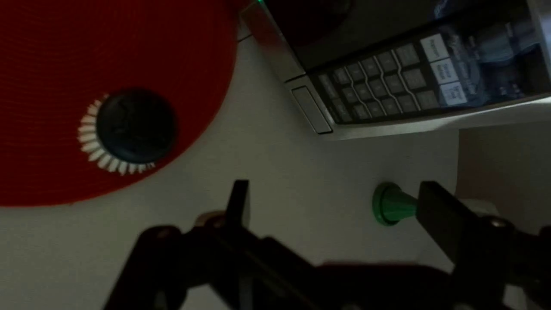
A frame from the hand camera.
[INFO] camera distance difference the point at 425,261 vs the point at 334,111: 22 centimetres
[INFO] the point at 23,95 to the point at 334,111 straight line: 28 centimetres
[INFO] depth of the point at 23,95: 25 centimetres
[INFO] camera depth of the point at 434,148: 59 centimetres
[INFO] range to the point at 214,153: 35 centimetres
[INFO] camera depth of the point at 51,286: 26 centimetres
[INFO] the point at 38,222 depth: 26 centimetres
